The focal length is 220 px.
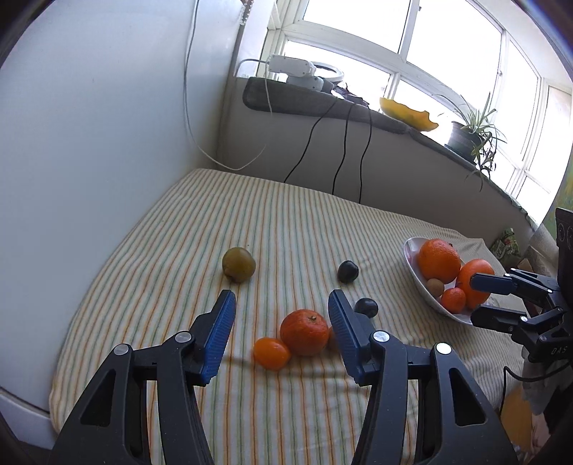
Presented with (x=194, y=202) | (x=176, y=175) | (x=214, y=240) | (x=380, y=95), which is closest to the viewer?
(x=214, y=240)

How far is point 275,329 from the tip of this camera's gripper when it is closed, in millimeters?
67

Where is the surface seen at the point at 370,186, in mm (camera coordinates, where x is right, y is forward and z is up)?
(243, 564, 143)

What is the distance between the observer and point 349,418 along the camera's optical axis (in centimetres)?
12.1

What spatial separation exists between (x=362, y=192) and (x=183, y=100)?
496mm

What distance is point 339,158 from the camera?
512 mm

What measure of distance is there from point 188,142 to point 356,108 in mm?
390

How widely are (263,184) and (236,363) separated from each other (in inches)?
12.22

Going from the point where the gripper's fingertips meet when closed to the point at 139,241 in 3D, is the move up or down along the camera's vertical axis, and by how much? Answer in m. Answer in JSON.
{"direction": "up", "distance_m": 0.030}

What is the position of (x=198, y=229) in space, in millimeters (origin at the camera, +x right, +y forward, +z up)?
(-104, 260, 10)

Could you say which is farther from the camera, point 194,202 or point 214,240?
point 194,202

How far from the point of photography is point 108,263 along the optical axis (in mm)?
180

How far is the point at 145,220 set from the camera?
0.247 m

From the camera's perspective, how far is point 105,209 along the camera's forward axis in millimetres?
171

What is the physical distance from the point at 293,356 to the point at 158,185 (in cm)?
28.4

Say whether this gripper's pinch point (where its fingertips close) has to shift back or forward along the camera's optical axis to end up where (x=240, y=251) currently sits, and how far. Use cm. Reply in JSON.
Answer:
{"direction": "forward", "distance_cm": 7.9}

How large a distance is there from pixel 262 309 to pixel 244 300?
0.019m

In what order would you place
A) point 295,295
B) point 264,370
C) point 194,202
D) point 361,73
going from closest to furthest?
point 264,370 < point 295,295 < point 194,202 < point 361,73

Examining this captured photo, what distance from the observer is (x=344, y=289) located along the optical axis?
0.779ft

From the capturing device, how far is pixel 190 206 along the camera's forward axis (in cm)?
29.1

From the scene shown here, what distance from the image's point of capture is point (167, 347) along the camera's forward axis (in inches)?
2.63

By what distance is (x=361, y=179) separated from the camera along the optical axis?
21.75 inches

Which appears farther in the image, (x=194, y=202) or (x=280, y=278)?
(x=194, y=202)

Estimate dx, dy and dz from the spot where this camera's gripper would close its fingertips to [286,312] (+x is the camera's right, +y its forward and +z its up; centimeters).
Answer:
(0.4, 6.5, -3.4)

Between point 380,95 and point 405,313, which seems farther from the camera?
point 380,95

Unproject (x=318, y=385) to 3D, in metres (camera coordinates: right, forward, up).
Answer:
(0.029, 0.144, -0.117)

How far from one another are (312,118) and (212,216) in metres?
0.351
